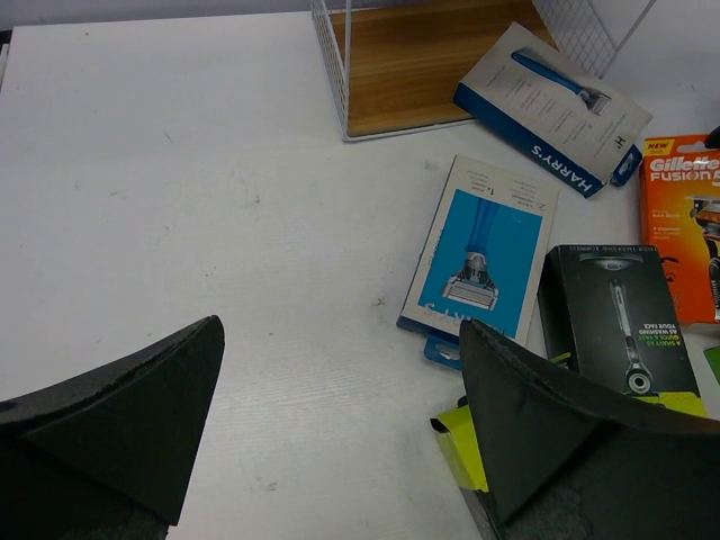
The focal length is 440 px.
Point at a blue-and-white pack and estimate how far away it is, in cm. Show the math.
Location: (478, 270)
Edge pixels: (424, 248), (536, 288)
Apparent span = sqrt((536 - 424)^2 + (288 - 248)^2) = 119 px
True span: about 10.9 cm
Depth = focal length * true span / apparent span = 440 * 10.9 / 119 = 40.3 cm
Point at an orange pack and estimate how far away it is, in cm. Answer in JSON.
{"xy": [681, 171], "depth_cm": 44.0}
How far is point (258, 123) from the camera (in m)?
0.505
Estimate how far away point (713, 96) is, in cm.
54.7
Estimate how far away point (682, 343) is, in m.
0.368
